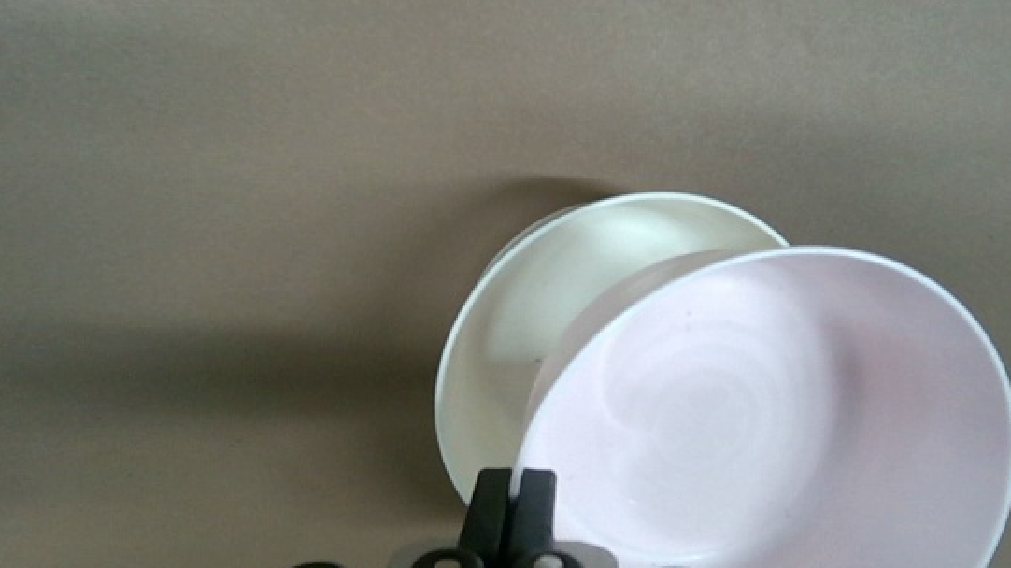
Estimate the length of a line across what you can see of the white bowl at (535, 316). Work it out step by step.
Real size ≈ 10.4 cm
Edges: (434, 414), (704, 198)
Size in the image = √((704 − 434)² + (414 − 198)²) = 346 px
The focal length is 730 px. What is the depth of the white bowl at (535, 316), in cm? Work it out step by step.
Distance = focal length × real size ÷ size in the image = 730 × 10.4 ÷ 346 = 21.9 cm
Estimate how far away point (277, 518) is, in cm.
23.3
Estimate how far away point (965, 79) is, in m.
0.242
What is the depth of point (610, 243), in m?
0.225
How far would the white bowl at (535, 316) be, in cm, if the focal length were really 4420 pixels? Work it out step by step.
Distance = focal length × real size ÷ size in the image = 4420 × 10.4 ÷ 346 = 132.9 cm
